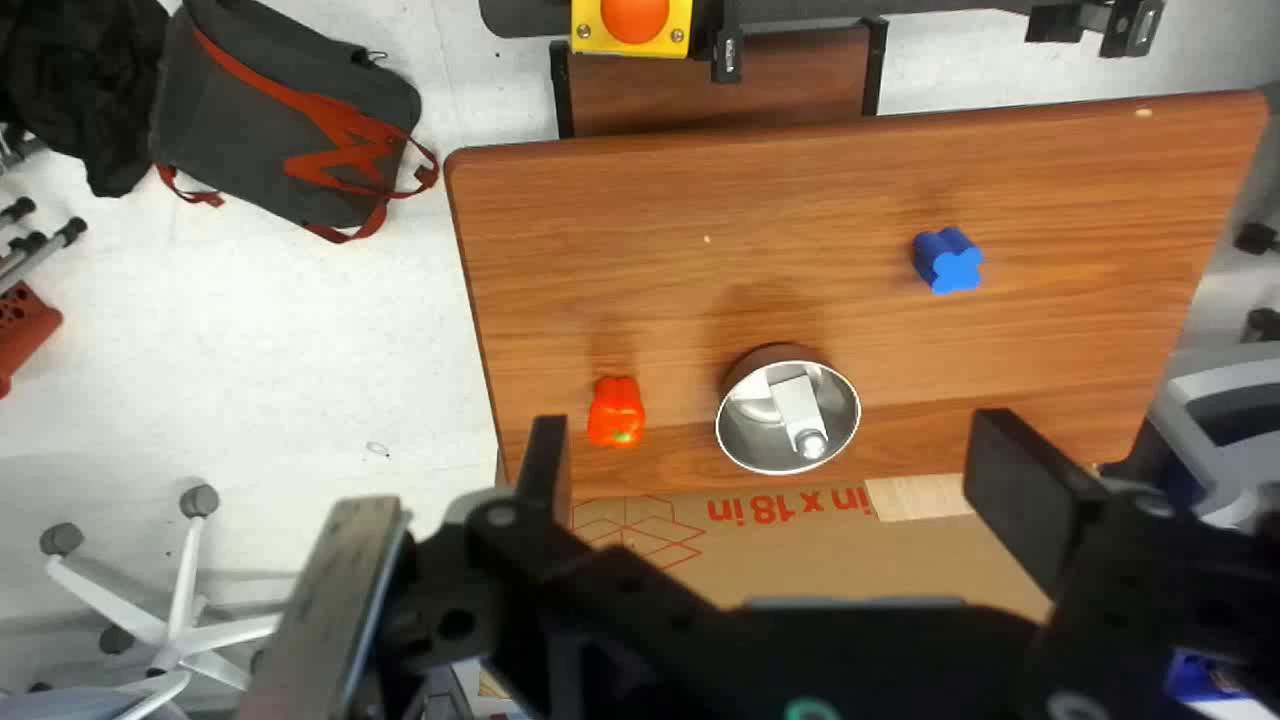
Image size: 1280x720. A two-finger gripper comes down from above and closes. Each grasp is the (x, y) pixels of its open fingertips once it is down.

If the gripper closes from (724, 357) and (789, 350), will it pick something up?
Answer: No

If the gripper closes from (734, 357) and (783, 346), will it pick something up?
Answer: No

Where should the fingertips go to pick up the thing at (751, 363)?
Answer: [[738, 331], [781, 373]]

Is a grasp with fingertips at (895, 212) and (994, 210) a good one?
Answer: No

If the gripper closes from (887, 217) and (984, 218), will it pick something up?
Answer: No

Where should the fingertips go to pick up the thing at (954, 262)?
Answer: [[899, 256], [987, 244]]

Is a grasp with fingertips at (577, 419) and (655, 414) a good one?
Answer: Yes

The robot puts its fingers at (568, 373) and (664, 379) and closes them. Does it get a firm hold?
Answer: No

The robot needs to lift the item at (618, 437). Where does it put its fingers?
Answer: [[571, 413], [660, 407]]

